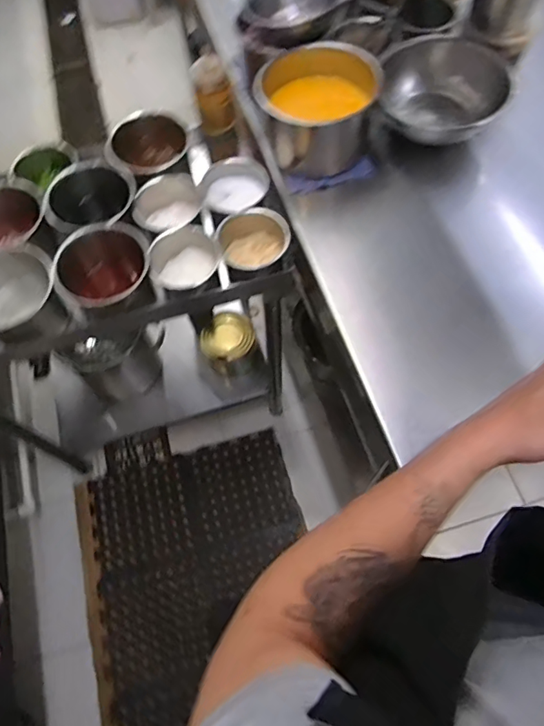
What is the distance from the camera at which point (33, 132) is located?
6.294 ft

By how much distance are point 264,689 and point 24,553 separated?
127.0 centimetres

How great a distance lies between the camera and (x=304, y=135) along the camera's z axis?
80.2 cm

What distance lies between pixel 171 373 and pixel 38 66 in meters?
1.571

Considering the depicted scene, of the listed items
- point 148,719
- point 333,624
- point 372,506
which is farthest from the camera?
point 148,719

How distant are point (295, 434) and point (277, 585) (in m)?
1.163

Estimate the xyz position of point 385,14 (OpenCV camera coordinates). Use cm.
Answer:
(20.7, -63.5, 87.3)

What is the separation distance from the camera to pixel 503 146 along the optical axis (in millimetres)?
863

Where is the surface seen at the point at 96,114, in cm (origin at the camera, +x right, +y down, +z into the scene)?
(-78.8, -111.6, 215.0)

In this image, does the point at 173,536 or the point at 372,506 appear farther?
the point at 173,536

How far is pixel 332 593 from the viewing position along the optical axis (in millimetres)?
342

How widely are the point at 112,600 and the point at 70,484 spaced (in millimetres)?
347

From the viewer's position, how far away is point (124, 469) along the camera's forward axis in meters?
1.463

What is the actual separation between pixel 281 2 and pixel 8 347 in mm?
756

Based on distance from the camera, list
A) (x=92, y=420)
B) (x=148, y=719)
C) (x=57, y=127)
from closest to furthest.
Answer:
1. (x=148, y=719)
2. (x=92, y=420)
3. (x=57, y=127)

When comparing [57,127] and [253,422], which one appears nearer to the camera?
[253,422]

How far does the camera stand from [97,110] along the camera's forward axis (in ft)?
7.076

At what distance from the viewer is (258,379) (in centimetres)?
142.3

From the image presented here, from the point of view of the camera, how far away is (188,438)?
58.52 inches

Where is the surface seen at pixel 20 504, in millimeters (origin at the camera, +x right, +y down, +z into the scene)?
(-681, 384, 1298)

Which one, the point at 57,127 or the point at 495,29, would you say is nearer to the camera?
the point at 495,29

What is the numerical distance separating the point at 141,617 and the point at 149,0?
8.281 ft

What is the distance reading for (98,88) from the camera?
7.129ft
